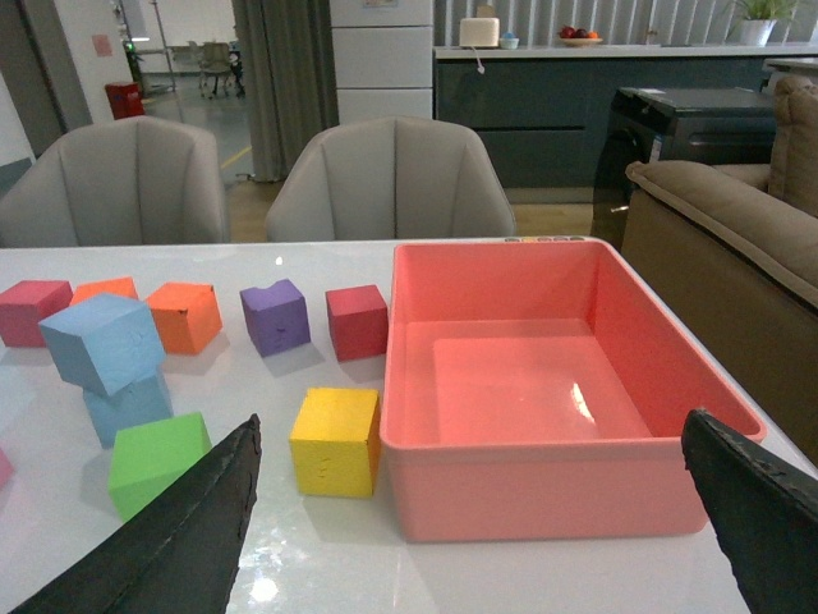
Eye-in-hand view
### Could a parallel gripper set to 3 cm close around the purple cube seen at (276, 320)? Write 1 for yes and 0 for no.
0

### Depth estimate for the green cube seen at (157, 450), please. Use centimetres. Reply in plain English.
From where the picture was taken, the green cube seen at (157, 450) is about 36.8 cm away.

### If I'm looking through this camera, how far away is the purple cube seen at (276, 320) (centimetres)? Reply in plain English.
The distance between the lens and the purple cube seen at (276, 320) is 56.9 cm.

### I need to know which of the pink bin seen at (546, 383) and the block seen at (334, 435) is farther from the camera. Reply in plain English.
For the pink bin seen at (546, 383) versus the block seen at (334, 435), the deeper object is the pink bin.

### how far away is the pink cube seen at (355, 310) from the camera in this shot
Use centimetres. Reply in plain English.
The distance between the lens and the pink cube seen at (355, 310) is 55.0 cm.

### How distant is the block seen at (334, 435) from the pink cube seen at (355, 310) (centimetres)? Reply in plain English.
Straight-line distance, the pink cube seen at (355, 310) to the block seen at (334, 435): 19.3 cm.

